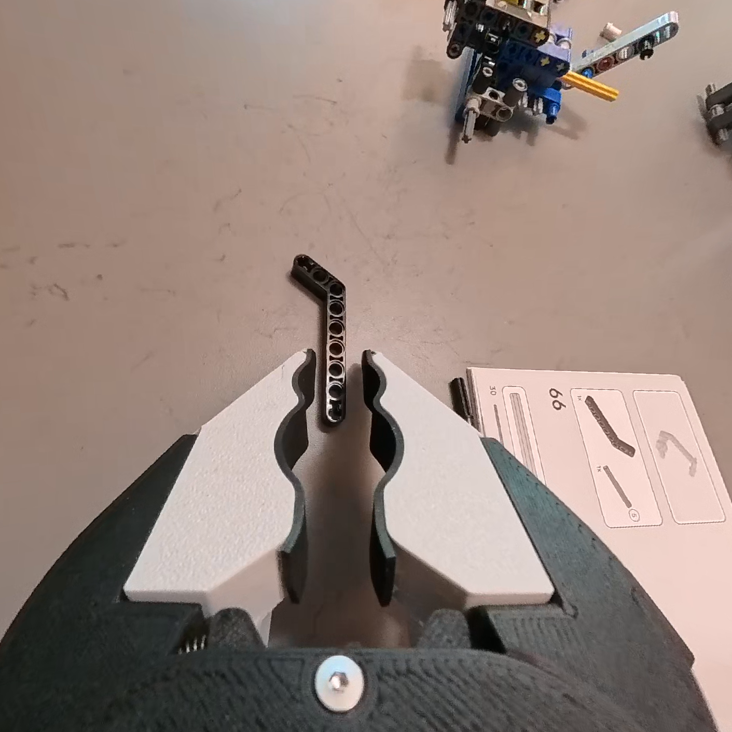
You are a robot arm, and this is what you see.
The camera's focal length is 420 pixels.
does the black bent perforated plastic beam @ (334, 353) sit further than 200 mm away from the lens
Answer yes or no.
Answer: No.
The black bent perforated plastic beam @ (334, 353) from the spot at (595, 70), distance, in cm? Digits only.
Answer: 19.9
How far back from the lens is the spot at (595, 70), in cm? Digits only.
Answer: 22.5
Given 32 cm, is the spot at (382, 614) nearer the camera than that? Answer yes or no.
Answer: Yes.
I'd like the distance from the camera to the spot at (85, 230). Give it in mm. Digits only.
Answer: 149
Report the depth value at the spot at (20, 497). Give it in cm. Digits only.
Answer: 11.6
